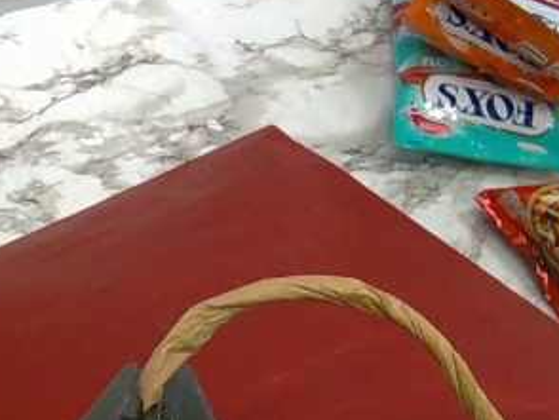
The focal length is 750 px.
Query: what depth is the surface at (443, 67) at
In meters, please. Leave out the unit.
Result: 0.553
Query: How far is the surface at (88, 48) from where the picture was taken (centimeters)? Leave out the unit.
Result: 53.9
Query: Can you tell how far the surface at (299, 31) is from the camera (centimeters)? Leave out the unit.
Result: 59.7
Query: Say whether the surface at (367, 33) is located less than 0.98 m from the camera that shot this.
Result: yes
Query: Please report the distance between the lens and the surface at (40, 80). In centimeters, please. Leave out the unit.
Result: 51.4
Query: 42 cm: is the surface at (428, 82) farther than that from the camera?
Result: yes
